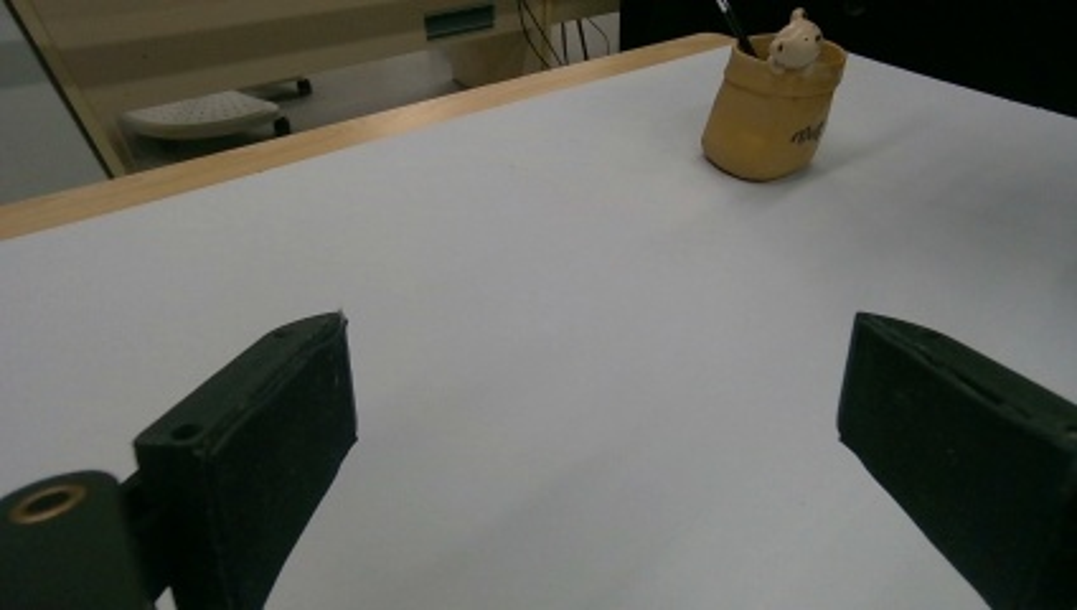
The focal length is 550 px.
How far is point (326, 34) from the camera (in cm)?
134.5
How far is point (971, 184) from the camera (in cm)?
38.5
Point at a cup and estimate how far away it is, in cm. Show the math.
Location: (773, 102)
Edge pixels: (719, 87), (825, 123)
Apparent span = √((825 − 719)² + (123 − 87)²) = 112 px
Actual span ≈ 7.4 cm
Distance from the camera = focal length × actual span ÷ apparent span = 550 × 7.4 ÷ 112 = 36.3 cm
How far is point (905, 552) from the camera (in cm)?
19.2
